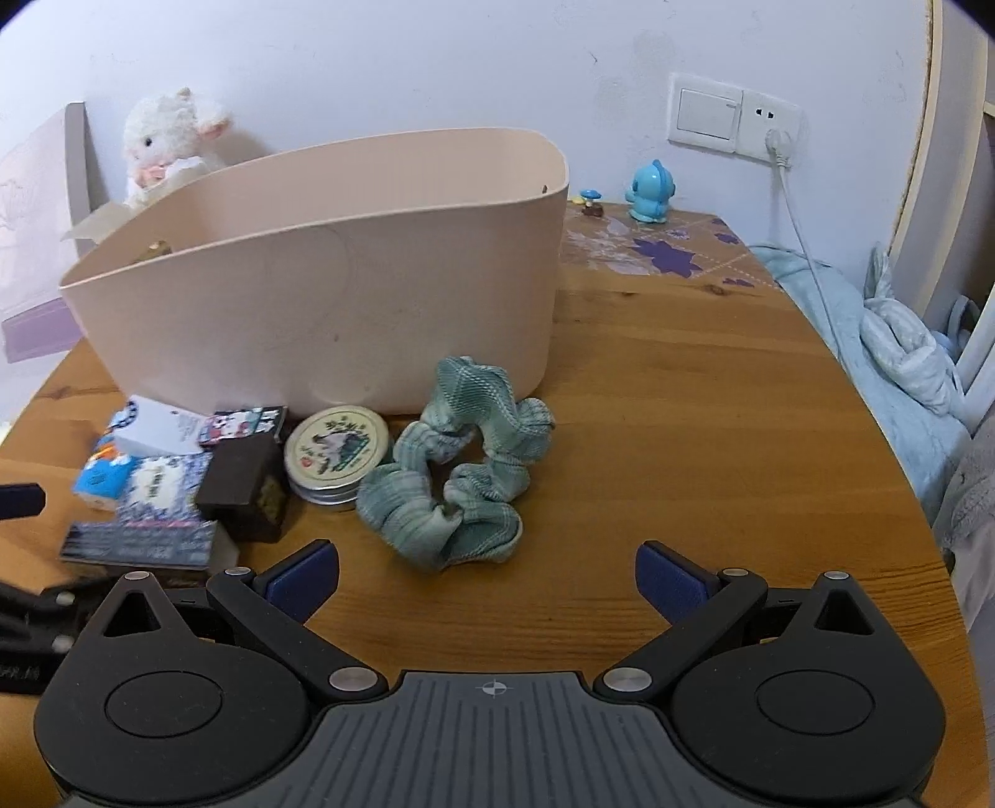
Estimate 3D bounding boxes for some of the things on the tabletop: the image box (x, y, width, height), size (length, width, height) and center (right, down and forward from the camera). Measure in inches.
green cloth: [357, 357, 197, 213]; [2.8, 2.5, 2.2]; [-0.7, 1.1, 7.2] in

